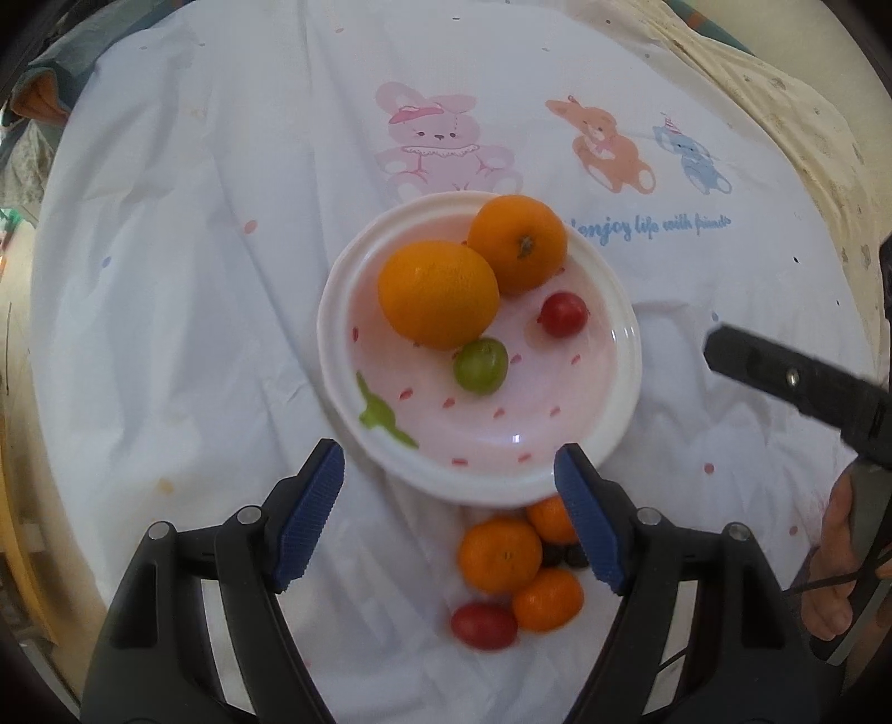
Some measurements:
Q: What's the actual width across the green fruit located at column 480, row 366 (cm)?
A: approximately 3.0 cm
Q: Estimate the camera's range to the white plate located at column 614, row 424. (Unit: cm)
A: approximately 18.6 cm
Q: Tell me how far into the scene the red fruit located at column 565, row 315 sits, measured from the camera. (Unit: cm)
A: approximately 20.1 cm
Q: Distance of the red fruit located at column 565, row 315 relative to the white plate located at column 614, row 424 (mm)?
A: approximately 73 mm
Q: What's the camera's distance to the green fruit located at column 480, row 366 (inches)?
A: approximately 7.2 in
